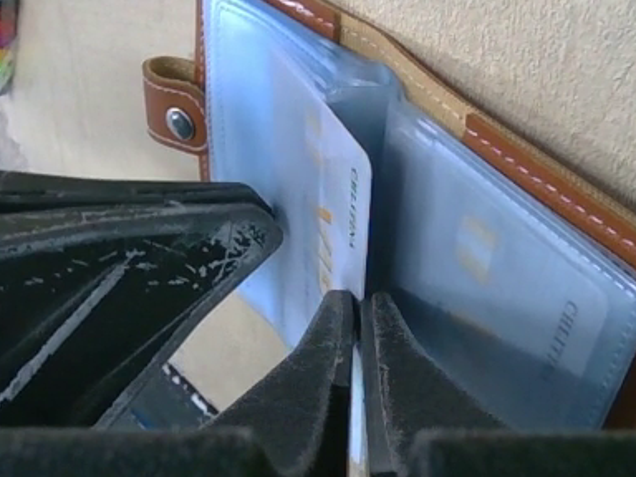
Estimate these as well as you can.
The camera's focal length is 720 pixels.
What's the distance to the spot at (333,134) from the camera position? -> 14.2 cm.
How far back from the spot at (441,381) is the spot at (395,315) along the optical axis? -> 3.2 cm.
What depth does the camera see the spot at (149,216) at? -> 16.0 cm.
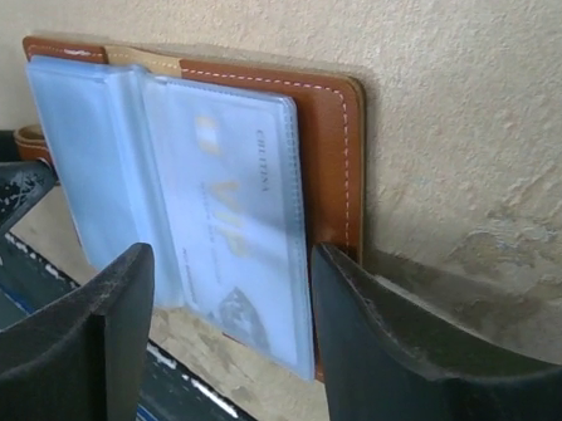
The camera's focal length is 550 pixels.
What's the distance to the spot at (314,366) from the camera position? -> 17.3 cm.
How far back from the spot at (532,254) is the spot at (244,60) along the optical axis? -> 2.7 cm.
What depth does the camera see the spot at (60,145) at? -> 20.5 cm.
